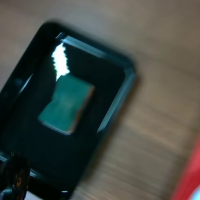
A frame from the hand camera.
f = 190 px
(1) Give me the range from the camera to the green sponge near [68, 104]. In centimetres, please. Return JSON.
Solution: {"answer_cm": 33.0}
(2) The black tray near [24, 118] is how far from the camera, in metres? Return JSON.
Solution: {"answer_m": 0.364}
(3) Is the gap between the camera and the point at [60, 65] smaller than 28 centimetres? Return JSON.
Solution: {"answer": false}
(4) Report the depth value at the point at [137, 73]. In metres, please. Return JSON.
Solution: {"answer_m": 0.359}
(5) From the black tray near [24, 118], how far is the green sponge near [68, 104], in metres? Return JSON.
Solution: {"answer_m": 0.096}
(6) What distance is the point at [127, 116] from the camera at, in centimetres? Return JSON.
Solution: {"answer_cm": 34.8}
